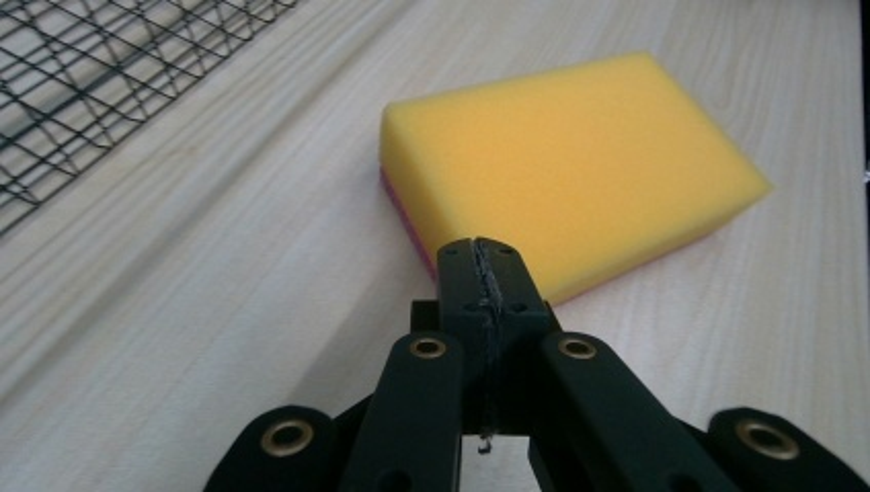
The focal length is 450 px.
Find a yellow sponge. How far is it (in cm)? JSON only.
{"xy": [571, 162], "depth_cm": 13.8}
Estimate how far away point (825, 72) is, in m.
0.237
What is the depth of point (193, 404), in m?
0.114
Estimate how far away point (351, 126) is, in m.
0.164
